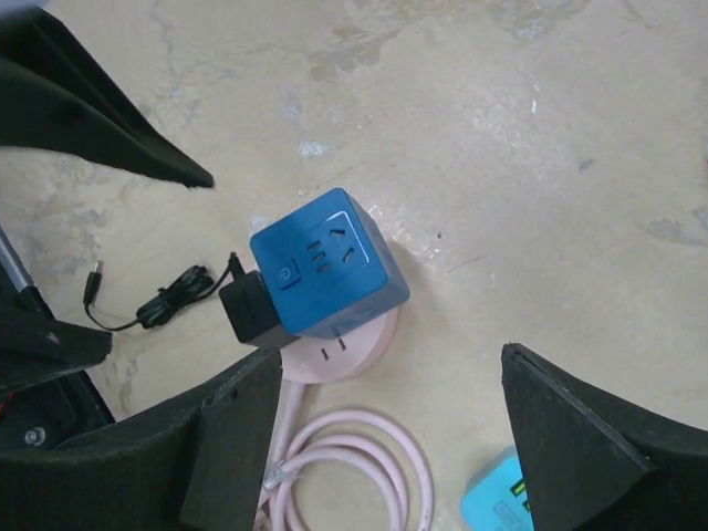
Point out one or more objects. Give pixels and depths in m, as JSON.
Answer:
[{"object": "adapter", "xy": [250, 313], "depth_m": 0.264}, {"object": "cube", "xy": [326, 267], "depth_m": 0.245}]

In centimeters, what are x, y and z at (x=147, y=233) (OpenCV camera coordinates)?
(-16.4, -2.5, 39.9)

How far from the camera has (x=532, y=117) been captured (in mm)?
312

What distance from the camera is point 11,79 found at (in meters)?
0.118

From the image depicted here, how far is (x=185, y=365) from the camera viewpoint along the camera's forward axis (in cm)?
36.4

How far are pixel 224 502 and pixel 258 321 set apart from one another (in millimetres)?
165

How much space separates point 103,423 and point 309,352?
186 mm

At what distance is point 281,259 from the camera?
0.252 metres

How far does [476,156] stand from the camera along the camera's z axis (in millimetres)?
320

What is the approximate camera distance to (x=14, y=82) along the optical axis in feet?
0.392

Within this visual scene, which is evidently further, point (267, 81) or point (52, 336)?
point (267, 81)

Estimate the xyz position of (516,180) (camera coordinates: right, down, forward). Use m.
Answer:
(0.107, -0.056, 0.308)

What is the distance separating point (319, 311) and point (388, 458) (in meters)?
0.121

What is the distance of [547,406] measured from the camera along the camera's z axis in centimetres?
10.0

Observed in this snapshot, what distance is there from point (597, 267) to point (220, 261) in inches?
10.40

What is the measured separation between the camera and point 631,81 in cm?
29.5

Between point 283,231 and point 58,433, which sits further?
point 58,433

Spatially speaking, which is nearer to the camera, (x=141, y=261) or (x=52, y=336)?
(x=52, y=336)
